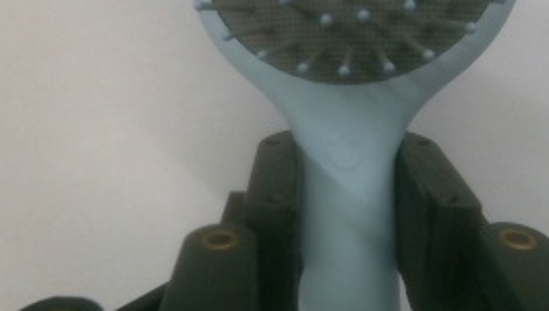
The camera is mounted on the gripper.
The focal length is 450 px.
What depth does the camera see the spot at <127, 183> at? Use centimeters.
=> About 16.6 centimeters from the camera.
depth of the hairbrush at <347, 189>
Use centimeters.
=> Around 8.9 centimeters.
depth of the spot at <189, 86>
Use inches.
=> The spot at <189, 86> sits about 6.9 inches away.
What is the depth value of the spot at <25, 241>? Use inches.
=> 6.4 inches or so.
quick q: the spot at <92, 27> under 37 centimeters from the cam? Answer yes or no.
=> yes
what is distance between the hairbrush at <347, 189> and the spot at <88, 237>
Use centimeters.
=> Just about 10.9 centimeters.
